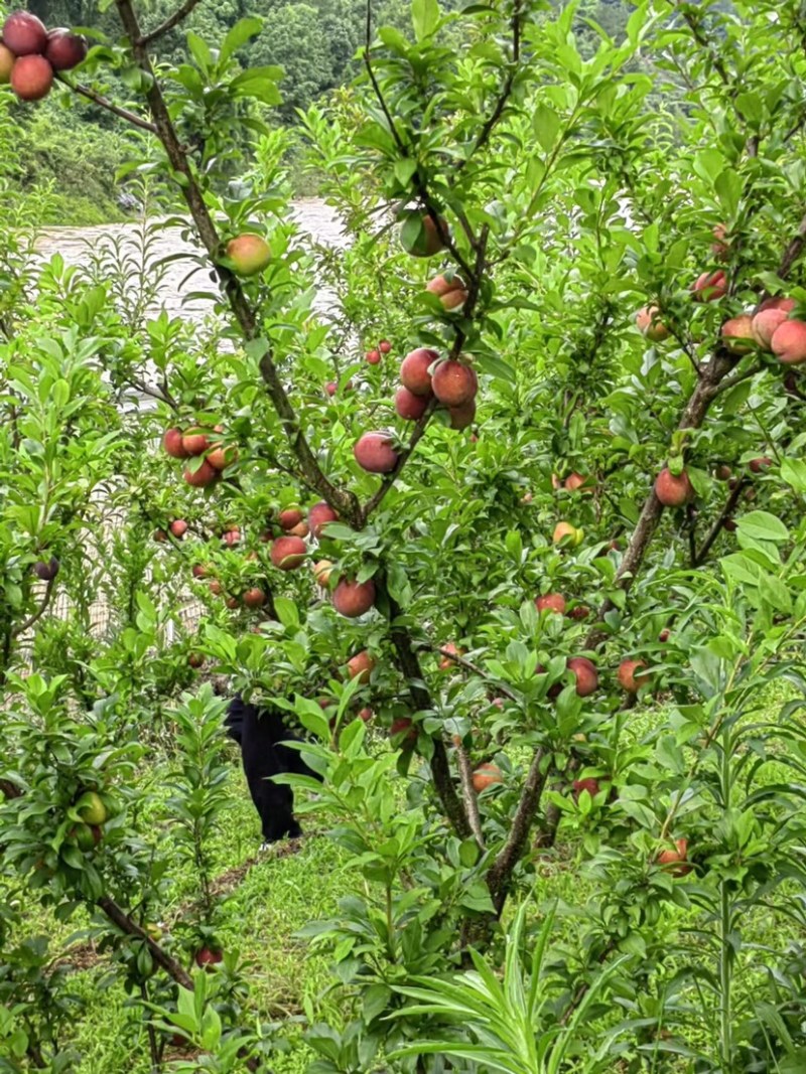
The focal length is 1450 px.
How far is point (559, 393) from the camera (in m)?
2.39
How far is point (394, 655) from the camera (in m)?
1.89
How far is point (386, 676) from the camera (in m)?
1.87
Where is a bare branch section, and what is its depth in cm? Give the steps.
Location: (425, 703)
Endpoints: (381, 578), (464, 837)
Apparent size = √((464 − 381)² + (837 − 578)²) = 272 px
Actual size ≈ 36.0 cm
Depth = focal length × actual size / apparent size = 1450 × 36.0 / 272 = 191.9 cm
